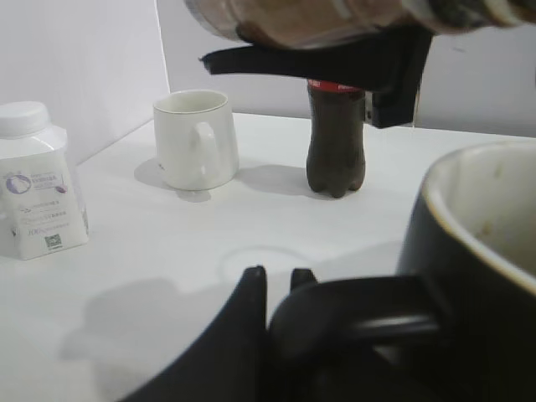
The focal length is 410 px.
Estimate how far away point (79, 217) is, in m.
0.356
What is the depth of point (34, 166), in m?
0.321
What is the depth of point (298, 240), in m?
0.363
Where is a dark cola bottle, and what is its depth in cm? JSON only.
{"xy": [335, 138], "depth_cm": 39.6}
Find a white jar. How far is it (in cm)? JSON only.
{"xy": [38, 179], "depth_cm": 32.6}
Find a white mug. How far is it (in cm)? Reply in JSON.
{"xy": [194, 138], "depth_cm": 41.2}
